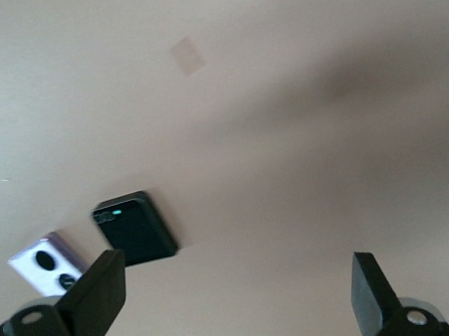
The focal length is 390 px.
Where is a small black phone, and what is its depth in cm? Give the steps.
Position in the image: (128, 220)
Edge pixels: (116, 198), (152, 260)
Apparent size = sqrt((152 - 116)**2 + (260 - 198)**2) = 72 px
Actual size ~ 8.4 cm
Distance = focal length * actual size / apparent size = 390 * 8.4 / 72 = 45.5 cm
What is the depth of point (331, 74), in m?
0.337
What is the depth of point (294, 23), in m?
0.325
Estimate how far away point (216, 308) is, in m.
0.473
